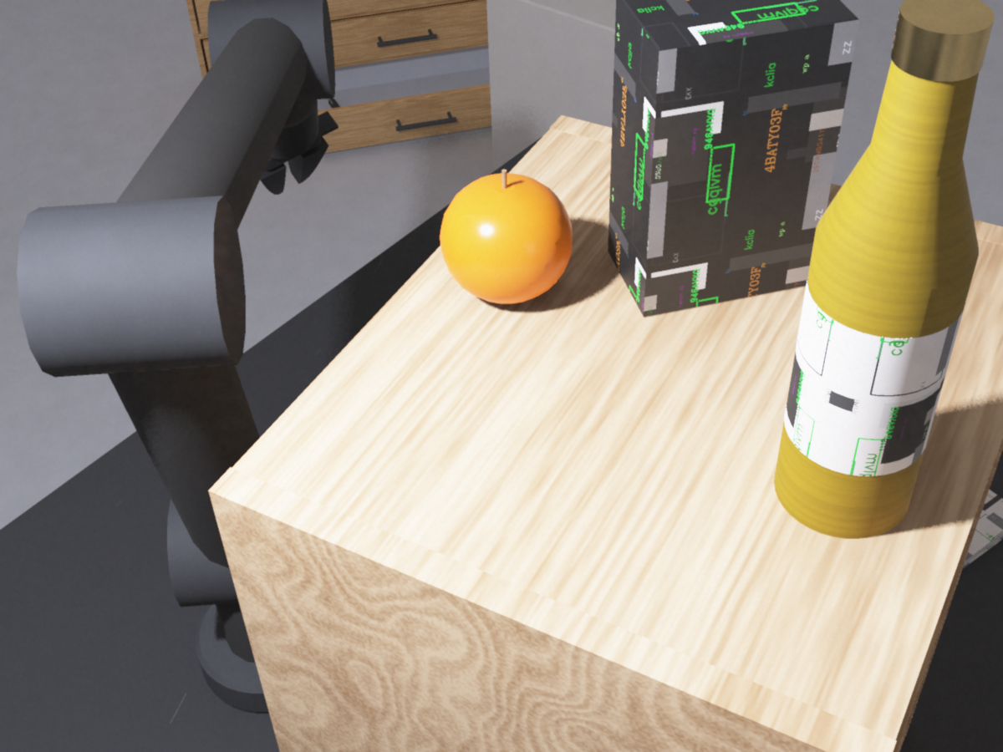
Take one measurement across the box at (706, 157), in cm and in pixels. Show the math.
True size ~ 11.2 cm
Edges: (611, 154), (834, 161)
Apparent size = sqrt((834 - 611)**2 + (161 - 154)**2) = 223 px
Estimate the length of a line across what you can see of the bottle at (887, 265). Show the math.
True size ~ 5.8 cm
Edges: (811, 252), (971, 280)
Apparent size = sqrt((971 - 811)**2 + (280 - 252)**2) = 162 px
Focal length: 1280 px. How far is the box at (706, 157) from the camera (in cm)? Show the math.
Distance = focal length * true size / apparent size = 1280 * 11.2 / 223 = 64.3 cm
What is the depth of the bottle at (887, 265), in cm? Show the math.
Distance = focal length * true size / apparent size = 1280 * 5.8 / 162 = 45.8 cm
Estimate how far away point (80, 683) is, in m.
1.079
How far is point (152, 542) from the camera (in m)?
1.192
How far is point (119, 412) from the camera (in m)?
2.218
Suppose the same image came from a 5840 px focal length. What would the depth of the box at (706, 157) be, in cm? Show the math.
Distance = focal length * true size / apparent size = 5840 * 11.2 / 223 = 293.3 cm
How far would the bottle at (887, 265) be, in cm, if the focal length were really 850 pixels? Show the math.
Distance = focal length * true size / apparent size = 850 * 5.8 / 162 = 30.4 cm
